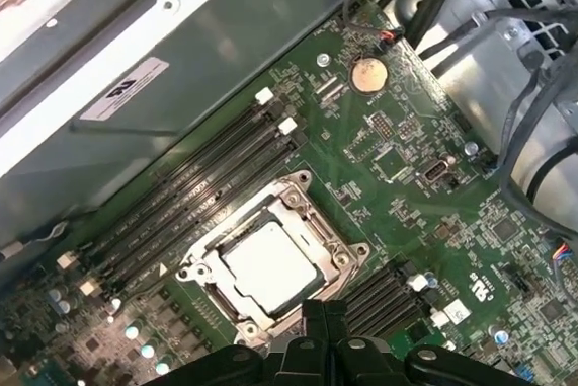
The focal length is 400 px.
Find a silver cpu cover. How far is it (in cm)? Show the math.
Position in the image: (274, 254)
Edge pixels: (218, 307), (325, 219)
Size in pixels = sqrt((325 - 218)^2 + (307 - 219)^2) = 139 px
True size ≈ 8.4 cm
Depth = focal length * true size / size in pixels = 400 * 8.4 / 139 = 24.2 cm
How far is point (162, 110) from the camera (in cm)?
17.4
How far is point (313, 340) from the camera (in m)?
0.112
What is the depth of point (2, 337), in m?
0.241
